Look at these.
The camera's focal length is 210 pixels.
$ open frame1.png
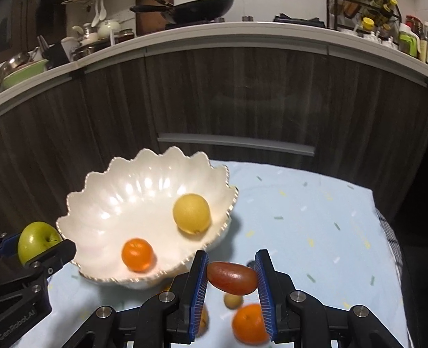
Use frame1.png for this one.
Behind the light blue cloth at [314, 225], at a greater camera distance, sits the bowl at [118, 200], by 6.5 cm.
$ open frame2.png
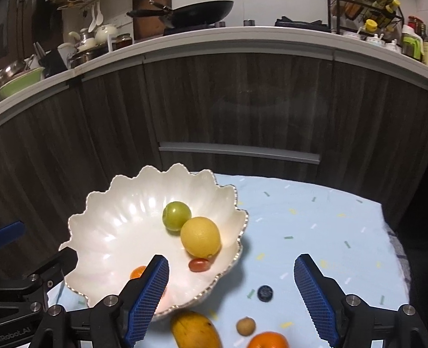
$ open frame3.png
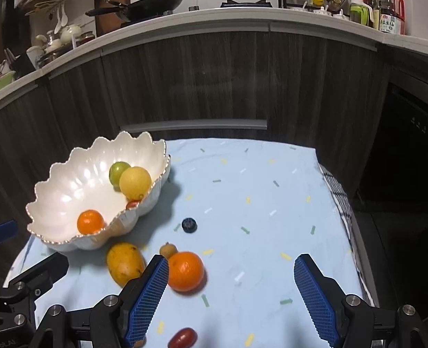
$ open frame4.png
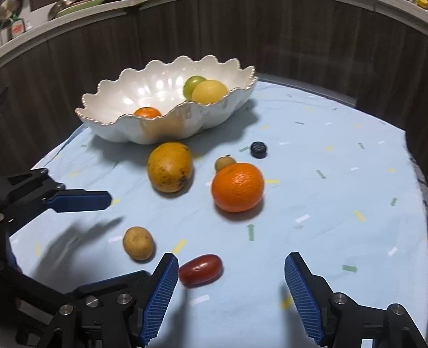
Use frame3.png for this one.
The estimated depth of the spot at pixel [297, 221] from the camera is 27.9 cm.
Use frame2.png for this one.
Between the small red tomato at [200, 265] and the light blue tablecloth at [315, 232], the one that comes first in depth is the small red tomato.
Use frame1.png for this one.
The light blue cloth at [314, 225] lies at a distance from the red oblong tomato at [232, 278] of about 26.3 cm.
